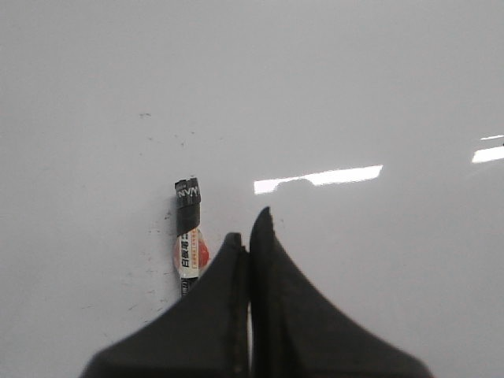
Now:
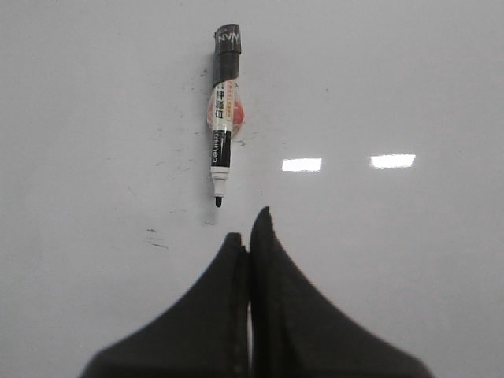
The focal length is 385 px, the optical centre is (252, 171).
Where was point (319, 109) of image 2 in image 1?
hidden
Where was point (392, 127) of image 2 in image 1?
[341, 250]
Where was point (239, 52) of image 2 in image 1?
[199, 201]
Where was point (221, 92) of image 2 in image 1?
[186, 242]
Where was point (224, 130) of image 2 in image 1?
[192, 277]
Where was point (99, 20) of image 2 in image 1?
[64, 173]
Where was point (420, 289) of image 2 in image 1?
out of view
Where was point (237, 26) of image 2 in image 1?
[195, 179]
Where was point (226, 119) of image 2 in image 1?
[192, 267]
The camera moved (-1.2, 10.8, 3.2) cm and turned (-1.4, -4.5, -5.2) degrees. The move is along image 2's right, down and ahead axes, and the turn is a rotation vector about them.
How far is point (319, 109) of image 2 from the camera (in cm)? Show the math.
Match in image 1: hidden, so can't triangulate
Estimated depth ≈ 31.8 cm
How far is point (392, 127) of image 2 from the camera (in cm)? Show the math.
Match in image 1: (341, 250)
Lens distortion: small
With the camera's turn undone = (341, 250) rotated by (1.4, 4.5, 5.2) degrees = (366, 251)
Shift in y = 251 − 127 = 124 px
Pixels from centre = 251 − 171 = 80 px
Depth = (focal length × move down − pixels from centre × move ahead) ÷ shift = (385 × 10.8 − 80 × 3.2) ÷ 124 = (4158 − 256) ÷ 124 = 3902 ÷ 124 = 31.5 cm
